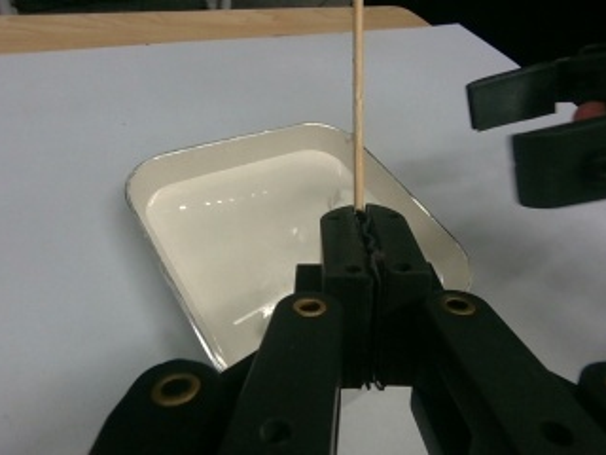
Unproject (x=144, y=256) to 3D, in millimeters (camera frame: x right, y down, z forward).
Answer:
(-78, 15, 208)

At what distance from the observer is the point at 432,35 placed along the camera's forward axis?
0.484 meters

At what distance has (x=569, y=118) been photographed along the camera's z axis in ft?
1.367

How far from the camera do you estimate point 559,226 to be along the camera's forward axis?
11.66 inches

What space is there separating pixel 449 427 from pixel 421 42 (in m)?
0.479

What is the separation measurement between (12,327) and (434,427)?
6.98 inches

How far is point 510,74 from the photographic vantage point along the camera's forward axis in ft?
0.641

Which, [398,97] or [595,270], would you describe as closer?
[595,270]

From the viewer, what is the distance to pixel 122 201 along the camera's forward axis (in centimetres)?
22.8

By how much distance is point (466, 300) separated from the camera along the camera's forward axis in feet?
0.240

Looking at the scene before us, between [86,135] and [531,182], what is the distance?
0.244 m

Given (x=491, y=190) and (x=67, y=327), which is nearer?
(x=67, y=327)

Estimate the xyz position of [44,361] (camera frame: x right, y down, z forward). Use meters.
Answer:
(-0.103, 0.053, 0.168)

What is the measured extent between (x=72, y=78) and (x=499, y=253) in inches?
12.21

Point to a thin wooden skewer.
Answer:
[356, 93]

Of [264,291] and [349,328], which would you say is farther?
[264,291]

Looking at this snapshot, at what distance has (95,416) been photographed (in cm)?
15.9

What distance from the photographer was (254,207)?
24.2 centimetres

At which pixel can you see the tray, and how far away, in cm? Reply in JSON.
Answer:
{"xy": [222, 218], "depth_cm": 23.2}
